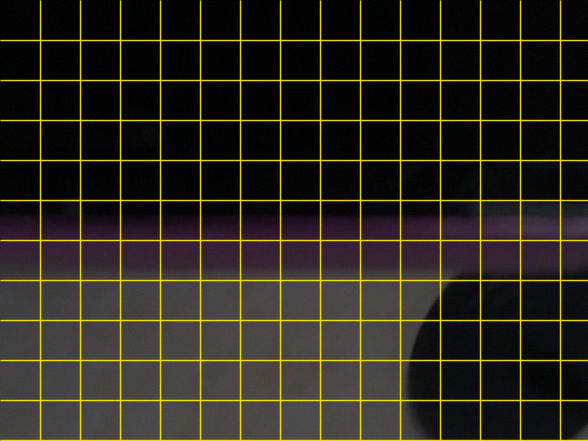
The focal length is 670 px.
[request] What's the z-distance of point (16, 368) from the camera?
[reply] Looks like 22.5 centimetres.
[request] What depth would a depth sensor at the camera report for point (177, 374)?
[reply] 24.5 centimetres, roughly.
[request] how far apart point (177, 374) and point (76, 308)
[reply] It's about 4.7 centimetres.
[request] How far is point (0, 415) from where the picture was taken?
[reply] Around 22.8 centimetres.
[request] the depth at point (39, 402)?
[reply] Roughly 23.1 centimetres from the viewpoint.
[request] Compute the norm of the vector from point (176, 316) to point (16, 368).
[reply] They're about 6.1 centimetres apart.
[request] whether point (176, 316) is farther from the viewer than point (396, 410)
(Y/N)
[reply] N
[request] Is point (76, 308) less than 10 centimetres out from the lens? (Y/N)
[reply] N
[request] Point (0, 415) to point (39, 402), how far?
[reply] roughly 1.6 centimetres
